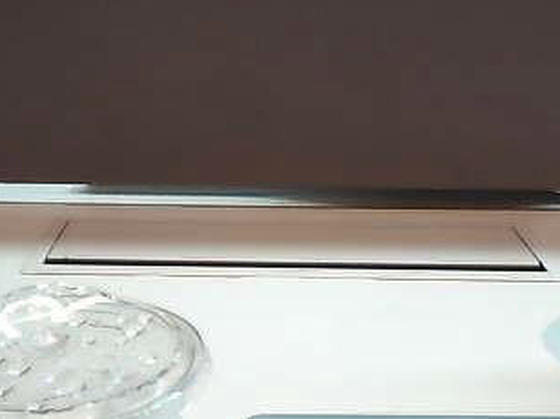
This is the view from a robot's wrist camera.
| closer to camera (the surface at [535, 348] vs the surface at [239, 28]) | surface at [535, 348] |
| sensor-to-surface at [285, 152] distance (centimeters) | 73.1 |
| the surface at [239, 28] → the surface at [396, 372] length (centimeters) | 33.2 |
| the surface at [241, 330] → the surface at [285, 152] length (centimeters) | 24.5 |
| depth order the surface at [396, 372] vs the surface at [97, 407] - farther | surface at [396, 372] |
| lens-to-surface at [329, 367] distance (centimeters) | 48.4 |
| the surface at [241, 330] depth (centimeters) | 52.4 |
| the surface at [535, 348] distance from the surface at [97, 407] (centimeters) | 34.0 |
